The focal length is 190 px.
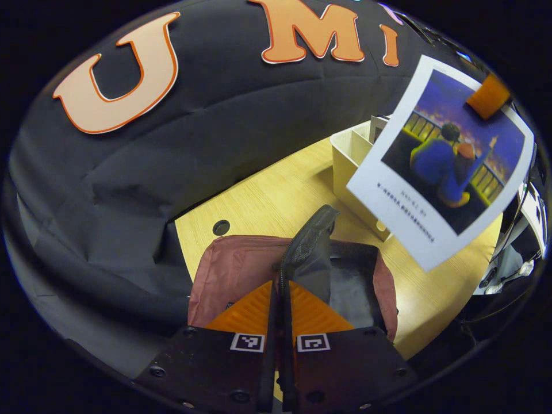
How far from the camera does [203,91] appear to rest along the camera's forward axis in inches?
11.41

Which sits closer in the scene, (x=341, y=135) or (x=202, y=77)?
(x=202, y=77)

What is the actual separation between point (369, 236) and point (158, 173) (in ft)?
1.861

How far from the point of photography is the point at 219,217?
0.554 meters

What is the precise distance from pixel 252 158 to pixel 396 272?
21.03 inches

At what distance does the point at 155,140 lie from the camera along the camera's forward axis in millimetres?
327

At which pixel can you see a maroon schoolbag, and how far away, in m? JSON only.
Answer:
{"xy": [236, 270], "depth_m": 0.336}

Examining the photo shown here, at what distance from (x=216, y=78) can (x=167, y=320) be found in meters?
0.712

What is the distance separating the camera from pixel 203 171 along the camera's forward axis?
0.486m

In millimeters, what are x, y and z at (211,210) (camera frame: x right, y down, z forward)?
(-213, 13, 580)

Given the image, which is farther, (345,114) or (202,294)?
(345,114)

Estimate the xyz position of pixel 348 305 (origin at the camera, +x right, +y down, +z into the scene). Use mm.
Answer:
(126, 192, 259)

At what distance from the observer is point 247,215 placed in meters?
0.534

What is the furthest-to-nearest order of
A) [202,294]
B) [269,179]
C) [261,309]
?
[269,179], [202,294], [261,309]

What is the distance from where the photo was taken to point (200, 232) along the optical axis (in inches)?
21.06

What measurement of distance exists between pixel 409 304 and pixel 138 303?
27.20 inches

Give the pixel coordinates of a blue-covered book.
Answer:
(443,167)

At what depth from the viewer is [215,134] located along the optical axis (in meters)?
0.404

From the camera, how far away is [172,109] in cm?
28.9
